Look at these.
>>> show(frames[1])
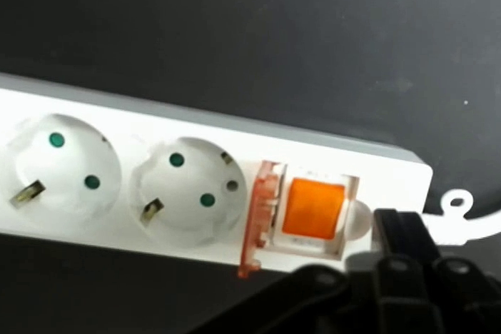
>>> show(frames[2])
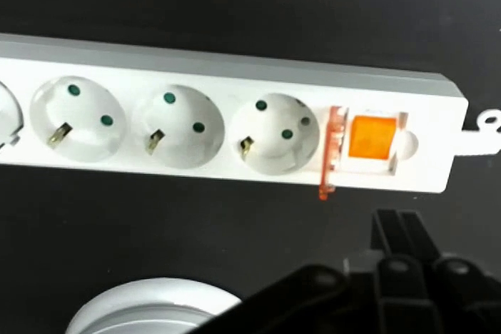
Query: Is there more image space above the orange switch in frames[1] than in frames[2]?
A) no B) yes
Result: B
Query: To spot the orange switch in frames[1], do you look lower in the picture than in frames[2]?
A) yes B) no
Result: A
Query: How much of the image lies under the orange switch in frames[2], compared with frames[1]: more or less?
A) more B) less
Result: A
